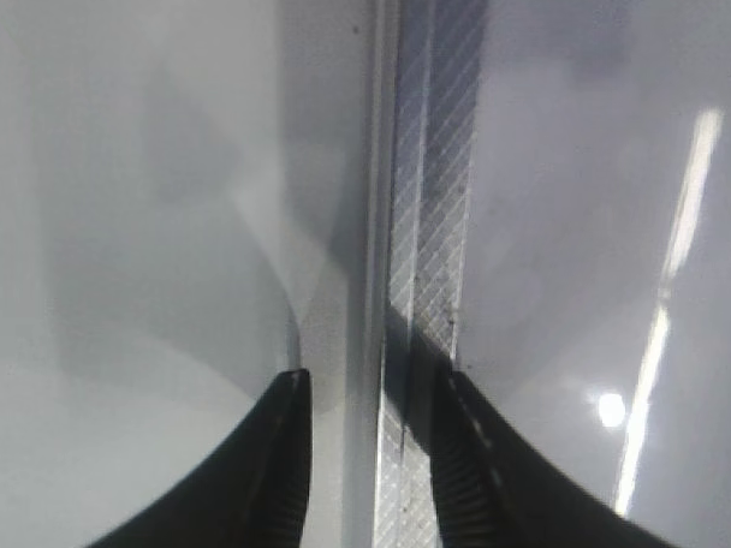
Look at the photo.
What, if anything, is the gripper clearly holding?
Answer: The gripper isn't clearly holding anything.
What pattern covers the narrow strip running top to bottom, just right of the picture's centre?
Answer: crosshatched diagonal lines
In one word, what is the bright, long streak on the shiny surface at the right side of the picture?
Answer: reflection
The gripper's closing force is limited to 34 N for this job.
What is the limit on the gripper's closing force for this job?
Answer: 34 N
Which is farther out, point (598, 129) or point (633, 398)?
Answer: point (633, 398)
